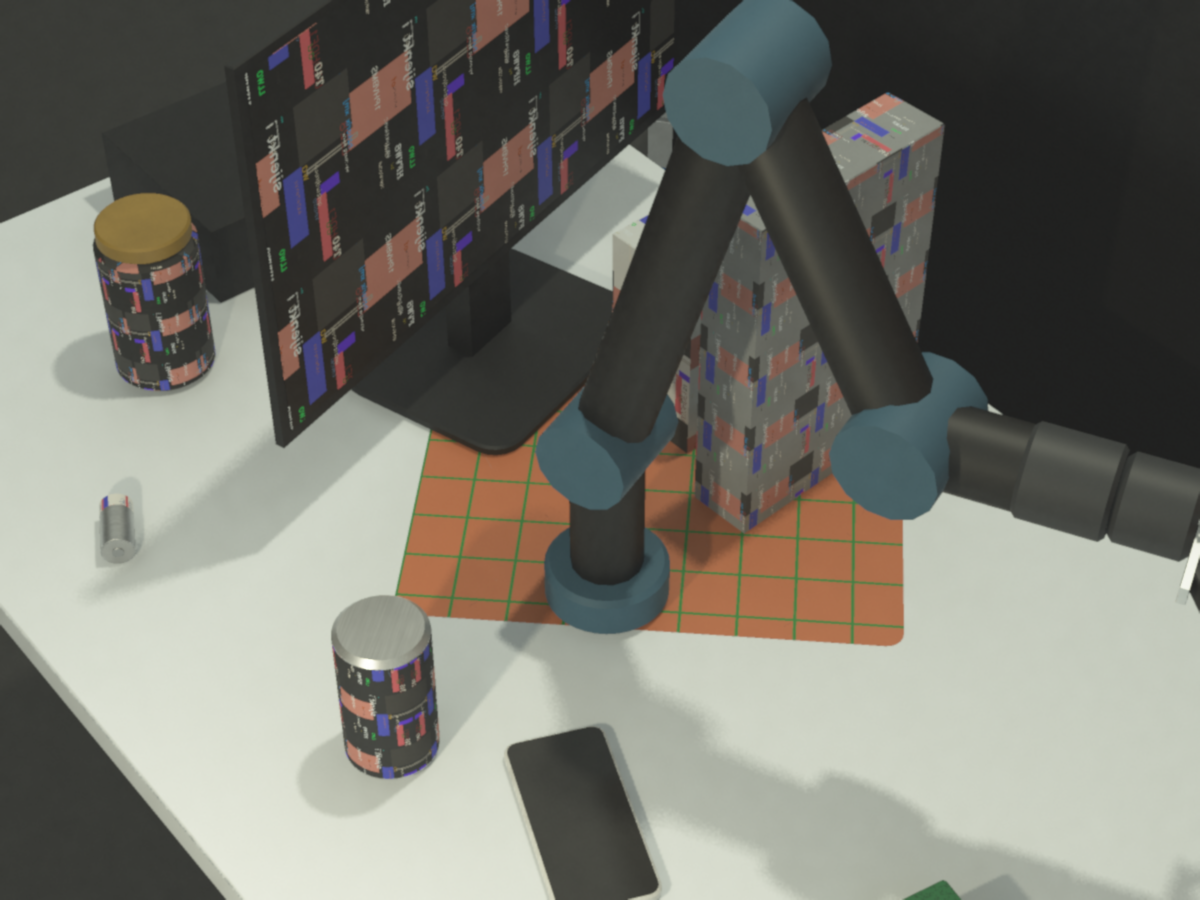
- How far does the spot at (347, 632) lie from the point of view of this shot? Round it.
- 1.5 meters.
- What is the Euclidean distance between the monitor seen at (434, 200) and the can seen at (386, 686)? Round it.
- 0.4 meters.
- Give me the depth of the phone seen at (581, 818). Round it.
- 1.5 meters.
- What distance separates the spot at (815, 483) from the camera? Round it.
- 1.8 meters.
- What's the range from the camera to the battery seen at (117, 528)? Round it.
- 1.7 meters.
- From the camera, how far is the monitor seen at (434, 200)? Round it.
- 1.7 meters.
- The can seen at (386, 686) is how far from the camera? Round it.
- 1.5 meters.
